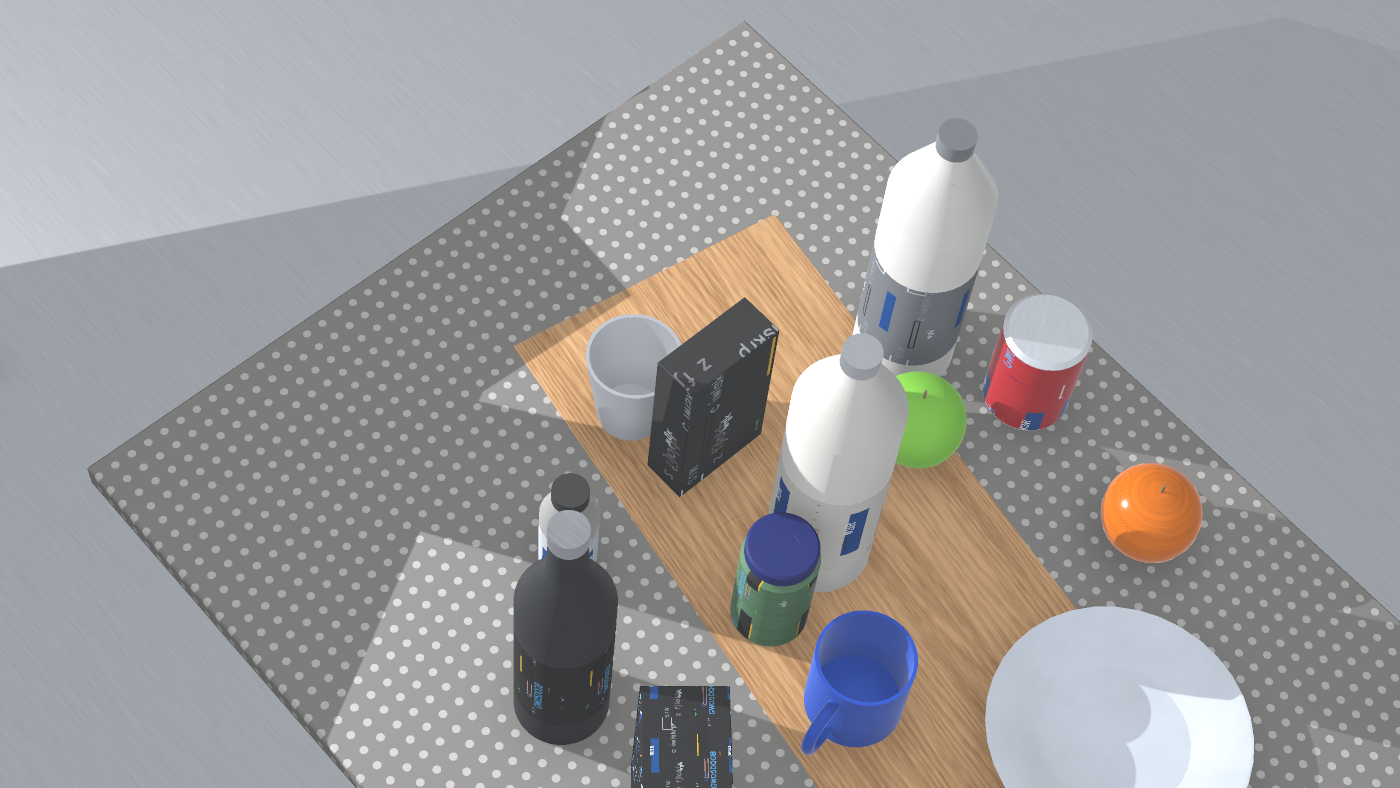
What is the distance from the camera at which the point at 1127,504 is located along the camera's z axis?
6.600 feet

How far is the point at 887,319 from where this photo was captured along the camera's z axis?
80.64 inches

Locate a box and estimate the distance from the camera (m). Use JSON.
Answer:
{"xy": [711, 396], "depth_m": 1.946}

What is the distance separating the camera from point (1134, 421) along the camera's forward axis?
212.9 centimetres

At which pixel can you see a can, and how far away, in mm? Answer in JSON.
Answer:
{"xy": [1037, 361], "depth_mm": 2023}

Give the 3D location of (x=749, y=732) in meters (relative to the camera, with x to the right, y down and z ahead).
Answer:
(0.039, 0.267, 1.964)

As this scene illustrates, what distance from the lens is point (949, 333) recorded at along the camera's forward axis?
206.8 cm

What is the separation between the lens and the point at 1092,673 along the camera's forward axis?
200.4cm

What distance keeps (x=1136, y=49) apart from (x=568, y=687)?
1829mm

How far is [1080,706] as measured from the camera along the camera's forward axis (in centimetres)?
198.9

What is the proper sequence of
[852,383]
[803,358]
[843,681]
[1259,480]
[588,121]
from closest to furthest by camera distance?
[852,383], [843,681], [803,358], [1259,480], [588,121]

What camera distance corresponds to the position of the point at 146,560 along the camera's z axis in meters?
2.92

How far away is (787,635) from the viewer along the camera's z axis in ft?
6.51

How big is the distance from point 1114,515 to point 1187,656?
127 millimetres

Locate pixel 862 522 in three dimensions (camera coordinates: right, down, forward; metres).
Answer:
(0.126, 0.100, 1.933)

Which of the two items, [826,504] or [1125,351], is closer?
[826,504]

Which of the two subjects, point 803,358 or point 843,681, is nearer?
point 843,681

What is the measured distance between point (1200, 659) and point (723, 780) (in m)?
0.45

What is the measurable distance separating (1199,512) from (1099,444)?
12.6cm
